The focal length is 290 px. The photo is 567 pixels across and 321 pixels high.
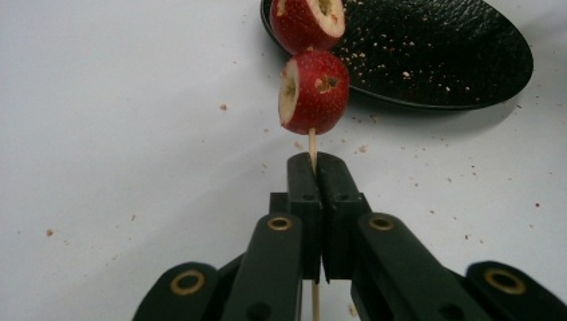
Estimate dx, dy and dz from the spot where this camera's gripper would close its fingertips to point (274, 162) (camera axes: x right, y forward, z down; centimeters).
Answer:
(-1.5, 4.8, -0.7)

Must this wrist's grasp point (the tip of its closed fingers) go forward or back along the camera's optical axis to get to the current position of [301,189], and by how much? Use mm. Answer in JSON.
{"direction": "back", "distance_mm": 31}

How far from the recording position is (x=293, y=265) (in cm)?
5.7

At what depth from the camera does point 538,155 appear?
0.18m

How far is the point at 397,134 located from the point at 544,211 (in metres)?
0.09

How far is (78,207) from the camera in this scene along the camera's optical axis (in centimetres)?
13.6

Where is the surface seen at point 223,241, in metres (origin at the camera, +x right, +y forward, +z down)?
(-0.027, 0.133, 0.037)

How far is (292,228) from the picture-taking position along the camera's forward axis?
0.07 meters

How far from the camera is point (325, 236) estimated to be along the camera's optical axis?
0.264ft

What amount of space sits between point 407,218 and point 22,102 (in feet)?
0.76

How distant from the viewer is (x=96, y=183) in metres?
0.14

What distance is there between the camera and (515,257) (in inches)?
5.52

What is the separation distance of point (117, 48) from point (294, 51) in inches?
6.72

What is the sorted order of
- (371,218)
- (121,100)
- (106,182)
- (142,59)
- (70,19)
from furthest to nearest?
1. (70,19)
2. (142,59)
3. (121,100)
4. (106,182)
5. (371,218)

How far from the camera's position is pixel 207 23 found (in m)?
0.24

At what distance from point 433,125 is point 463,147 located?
0.075 ft

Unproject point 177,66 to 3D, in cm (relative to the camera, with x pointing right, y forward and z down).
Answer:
(-7.5, 20.4, -6.7)

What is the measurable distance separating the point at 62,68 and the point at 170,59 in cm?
7.0

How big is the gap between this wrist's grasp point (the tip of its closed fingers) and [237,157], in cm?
6.1

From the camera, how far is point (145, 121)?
0.564 feet

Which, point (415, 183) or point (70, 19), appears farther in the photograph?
point (70, 19)

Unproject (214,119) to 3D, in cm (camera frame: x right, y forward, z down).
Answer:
(-4.2, 17.7, -2.5)

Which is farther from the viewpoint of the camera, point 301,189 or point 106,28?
point 106,28

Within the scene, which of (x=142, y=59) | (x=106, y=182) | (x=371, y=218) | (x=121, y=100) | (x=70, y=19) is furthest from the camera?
(x=70, y=19)

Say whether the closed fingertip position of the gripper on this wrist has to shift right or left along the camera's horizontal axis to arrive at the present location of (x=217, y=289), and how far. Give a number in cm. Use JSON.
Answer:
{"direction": "left", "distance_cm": 2.3}

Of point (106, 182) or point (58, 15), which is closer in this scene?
point (106, 182)
